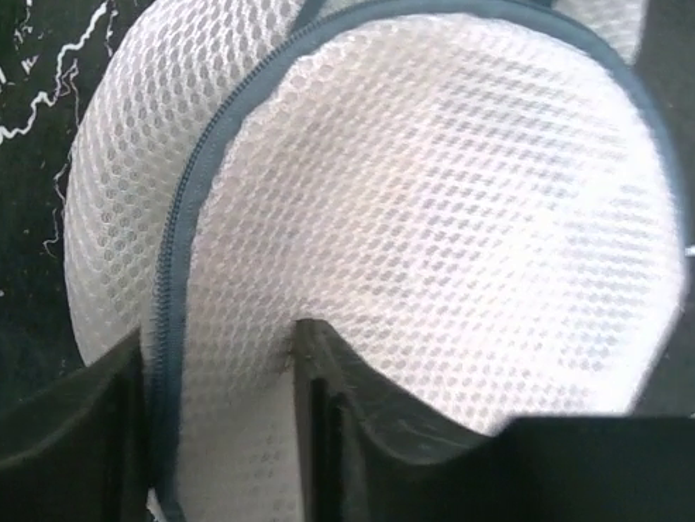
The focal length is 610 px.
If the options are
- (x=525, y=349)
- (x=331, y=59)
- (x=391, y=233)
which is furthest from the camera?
(x=525, y=349)

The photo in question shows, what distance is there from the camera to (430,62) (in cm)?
13.4

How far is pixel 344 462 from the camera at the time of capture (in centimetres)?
7.9

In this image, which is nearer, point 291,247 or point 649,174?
point 291,247

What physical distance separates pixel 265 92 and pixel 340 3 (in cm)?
2.7

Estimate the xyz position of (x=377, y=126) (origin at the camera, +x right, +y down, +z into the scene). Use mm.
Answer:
(6, -29, 135)

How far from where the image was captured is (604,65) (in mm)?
149

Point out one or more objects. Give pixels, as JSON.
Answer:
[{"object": "mesh", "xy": [454, 198]}]

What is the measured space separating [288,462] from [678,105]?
0.517 ft

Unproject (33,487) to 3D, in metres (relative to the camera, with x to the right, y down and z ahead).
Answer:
(-0.030, 0.021, 0.054)

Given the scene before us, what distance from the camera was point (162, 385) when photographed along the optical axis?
0.410 feet

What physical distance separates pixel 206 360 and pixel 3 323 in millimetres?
114

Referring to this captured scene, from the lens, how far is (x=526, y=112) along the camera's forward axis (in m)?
0.15

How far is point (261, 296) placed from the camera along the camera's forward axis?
133mm

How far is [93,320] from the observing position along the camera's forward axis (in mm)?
153

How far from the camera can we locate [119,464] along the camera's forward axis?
0.295 feet

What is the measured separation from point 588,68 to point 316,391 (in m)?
0.10

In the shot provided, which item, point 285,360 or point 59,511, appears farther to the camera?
point 285,360
